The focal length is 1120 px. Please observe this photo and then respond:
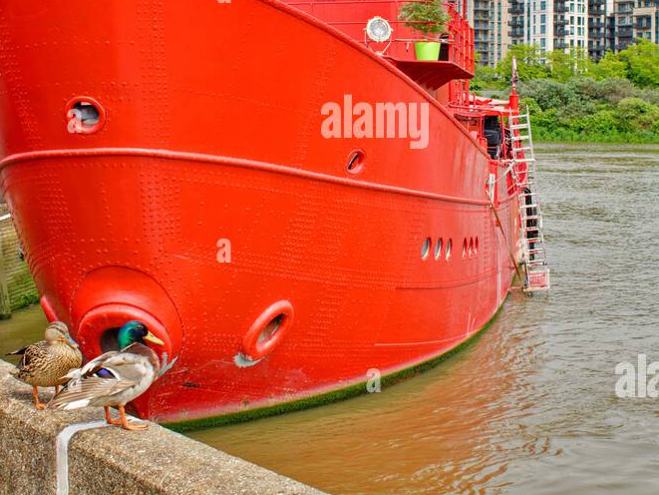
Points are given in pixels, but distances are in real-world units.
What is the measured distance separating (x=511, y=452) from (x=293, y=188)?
3.72 m

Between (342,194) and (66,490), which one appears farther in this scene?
(342,194)

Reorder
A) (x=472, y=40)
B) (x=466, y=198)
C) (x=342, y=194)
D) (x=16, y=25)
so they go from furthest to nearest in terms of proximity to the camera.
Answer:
(x=472, y=40) → (x=466, y=198) → (x=342, y=194) → (x=16, y=25)

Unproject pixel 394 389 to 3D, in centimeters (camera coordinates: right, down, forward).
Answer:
(72, 157, 1261)

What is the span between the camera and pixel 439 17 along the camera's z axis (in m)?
13.3

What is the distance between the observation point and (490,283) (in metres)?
16.5

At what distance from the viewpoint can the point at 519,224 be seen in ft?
68.2

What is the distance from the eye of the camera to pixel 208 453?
4.74 metres

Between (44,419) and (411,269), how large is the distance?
729cm

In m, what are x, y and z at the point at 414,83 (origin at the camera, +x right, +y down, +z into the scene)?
(0.85, -1.64, 11.14)

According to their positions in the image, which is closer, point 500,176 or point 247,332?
point 247,332

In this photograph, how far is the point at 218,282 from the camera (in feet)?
31.4

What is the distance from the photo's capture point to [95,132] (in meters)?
8.88

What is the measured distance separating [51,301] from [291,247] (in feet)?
7.11

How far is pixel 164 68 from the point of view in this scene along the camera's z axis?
873 cm

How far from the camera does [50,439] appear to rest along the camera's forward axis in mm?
4846

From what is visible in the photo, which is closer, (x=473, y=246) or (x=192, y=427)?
(x=192, y=427)

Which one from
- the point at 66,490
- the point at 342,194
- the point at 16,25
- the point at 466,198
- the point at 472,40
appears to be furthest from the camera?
the point at 472,40

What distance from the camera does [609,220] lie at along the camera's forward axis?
3325 centimetres

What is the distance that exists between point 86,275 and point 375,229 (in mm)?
2915

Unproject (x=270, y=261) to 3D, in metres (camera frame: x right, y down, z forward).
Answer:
(-0.51, 0.12, 9.85)

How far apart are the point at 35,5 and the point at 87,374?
4.25 meters

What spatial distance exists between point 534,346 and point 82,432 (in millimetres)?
12072
